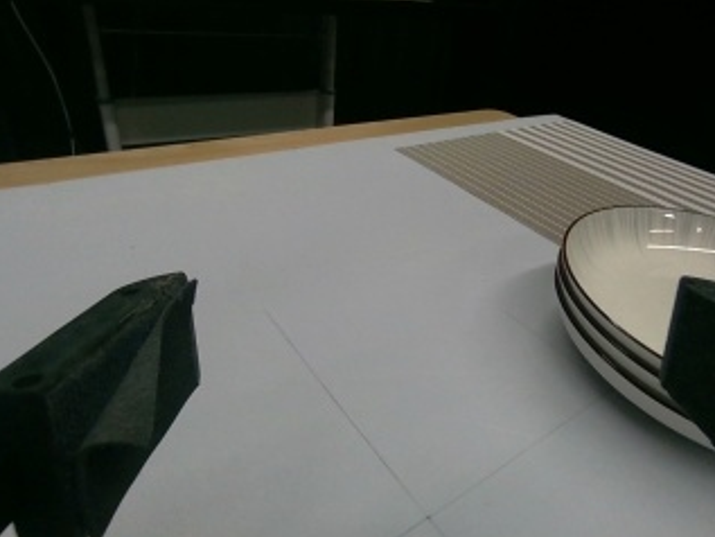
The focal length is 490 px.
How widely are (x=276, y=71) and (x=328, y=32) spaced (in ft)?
0.717

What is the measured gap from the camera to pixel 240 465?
0.189 meters

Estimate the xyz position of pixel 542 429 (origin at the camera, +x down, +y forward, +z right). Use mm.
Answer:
(72, 214, 83)

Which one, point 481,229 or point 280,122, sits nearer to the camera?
point 481,229

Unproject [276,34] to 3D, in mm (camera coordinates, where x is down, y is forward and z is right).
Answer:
(-758, 1598, -261)

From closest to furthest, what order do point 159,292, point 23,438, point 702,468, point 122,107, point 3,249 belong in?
point 23,438, point 159,292, point 702,468, point 3,249, point 122,107

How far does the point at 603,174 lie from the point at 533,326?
28.0 centimetres

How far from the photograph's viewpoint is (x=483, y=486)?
7.41 inches

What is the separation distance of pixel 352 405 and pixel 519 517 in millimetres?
81

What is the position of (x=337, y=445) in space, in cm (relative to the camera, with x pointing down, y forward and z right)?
(7.2, 20.0, -0.8)

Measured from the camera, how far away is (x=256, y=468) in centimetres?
18.9

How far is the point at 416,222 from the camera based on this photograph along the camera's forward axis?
367 mm

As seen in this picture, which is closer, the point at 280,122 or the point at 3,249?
the point at 3,249

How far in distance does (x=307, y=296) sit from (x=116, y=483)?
0.701 ft

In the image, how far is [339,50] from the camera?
5.713 feet

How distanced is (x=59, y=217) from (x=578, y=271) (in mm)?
328

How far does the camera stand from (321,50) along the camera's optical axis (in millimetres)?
1687

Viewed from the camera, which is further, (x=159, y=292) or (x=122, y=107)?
(x=122, y=107)

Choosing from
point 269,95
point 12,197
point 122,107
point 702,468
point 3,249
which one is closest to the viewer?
point 702,468

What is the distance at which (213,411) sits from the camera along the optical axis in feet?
0.687

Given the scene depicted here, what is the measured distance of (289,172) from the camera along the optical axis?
423mm

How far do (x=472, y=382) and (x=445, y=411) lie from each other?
2.4 cm

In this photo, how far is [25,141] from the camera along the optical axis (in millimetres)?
1418
